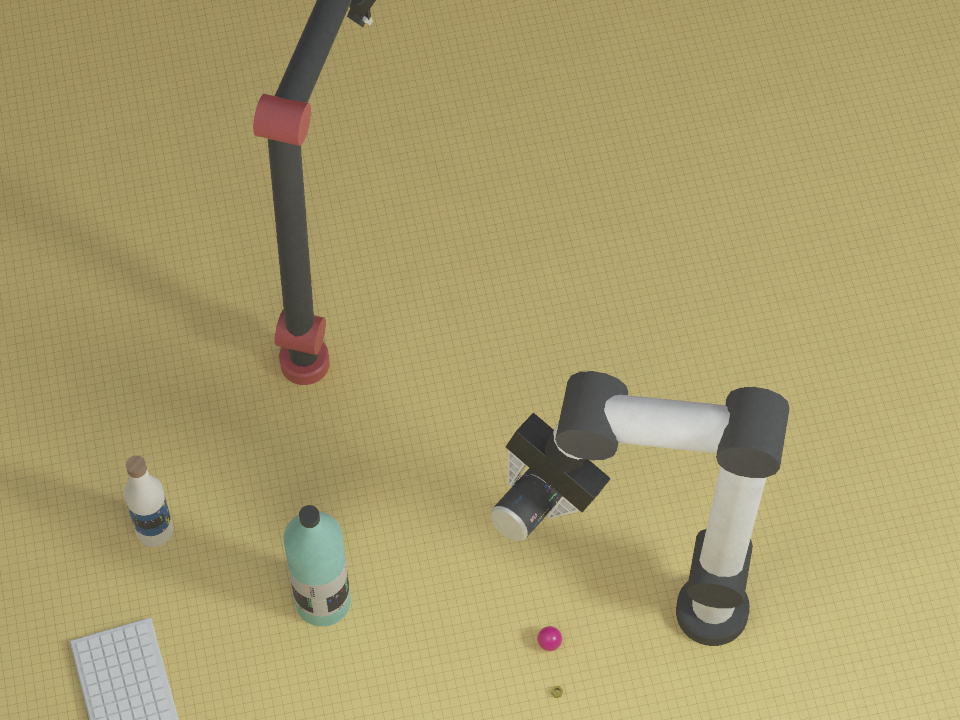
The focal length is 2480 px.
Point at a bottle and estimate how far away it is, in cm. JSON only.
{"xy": [317, 567], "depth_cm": 368.7}
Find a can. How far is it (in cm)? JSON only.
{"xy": [524, 506], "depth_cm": 361.2}
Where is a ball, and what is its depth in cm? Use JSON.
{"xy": [549, 638], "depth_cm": 382.4}
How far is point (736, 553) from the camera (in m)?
3.615
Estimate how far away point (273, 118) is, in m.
3.540
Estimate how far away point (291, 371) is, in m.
4.063
